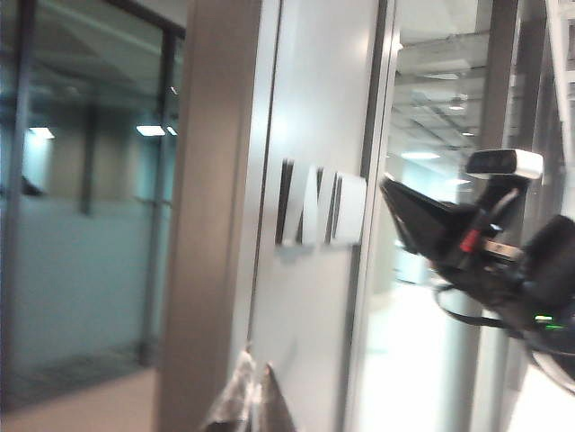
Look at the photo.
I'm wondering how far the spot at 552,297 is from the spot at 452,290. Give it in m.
Approx. 0.087 m

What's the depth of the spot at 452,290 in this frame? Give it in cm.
Approx. 37.2 cm

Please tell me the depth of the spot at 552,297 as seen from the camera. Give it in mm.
Approx. 364 mm

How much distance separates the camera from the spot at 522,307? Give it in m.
Approx. 0.370 m

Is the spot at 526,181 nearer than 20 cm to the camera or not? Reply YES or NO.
NO

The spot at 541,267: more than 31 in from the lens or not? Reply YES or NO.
NO

